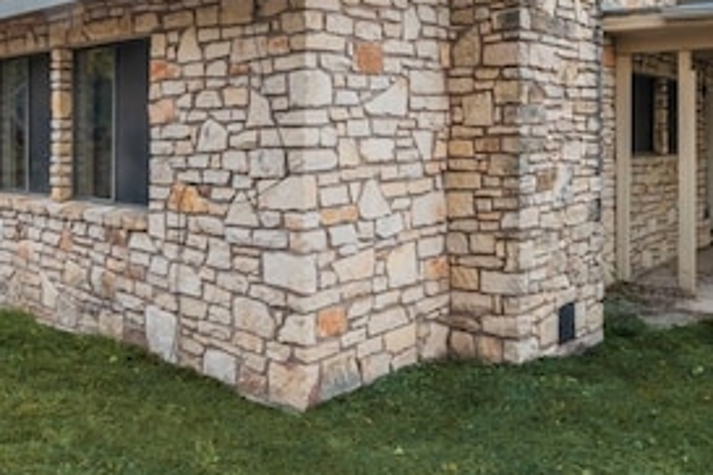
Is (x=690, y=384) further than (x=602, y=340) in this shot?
No

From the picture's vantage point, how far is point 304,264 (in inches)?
164

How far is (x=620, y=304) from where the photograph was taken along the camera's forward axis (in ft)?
22.8

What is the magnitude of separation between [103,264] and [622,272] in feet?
16.9

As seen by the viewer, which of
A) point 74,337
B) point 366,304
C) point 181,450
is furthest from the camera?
point 74,337

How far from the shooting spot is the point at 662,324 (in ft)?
20.6

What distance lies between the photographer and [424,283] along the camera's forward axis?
505cm

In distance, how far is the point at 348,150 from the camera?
14.2ft

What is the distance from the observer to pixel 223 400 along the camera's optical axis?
4.48 m

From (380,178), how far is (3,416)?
2556 mm

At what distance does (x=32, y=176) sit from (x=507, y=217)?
4.30 metres

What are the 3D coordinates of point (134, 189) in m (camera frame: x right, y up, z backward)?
(-1.66, 0.39, -5.41)

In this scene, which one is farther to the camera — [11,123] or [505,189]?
[11,123]

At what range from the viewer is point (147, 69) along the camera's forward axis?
5.14 meters

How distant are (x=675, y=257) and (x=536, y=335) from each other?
198 inches

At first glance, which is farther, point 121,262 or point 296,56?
point 121,262

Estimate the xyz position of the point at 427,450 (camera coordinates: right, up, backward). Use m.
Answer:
(0.36, -1.05, -3.86)

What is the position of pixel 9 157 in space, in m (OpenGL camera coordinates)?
(-3.24, 0.77, -6.72)

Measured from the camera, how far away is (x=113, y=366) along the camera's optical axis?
5041 millimetres

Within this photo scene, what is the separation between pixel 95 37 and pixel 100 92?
45cm

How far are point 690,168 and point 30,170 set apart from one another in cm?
614

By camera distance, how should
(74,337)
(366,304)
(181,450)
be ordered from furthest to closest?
(74,337) > (366,304) > (181,450)

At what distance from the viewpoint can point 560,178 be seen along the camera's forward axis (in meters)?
5.25
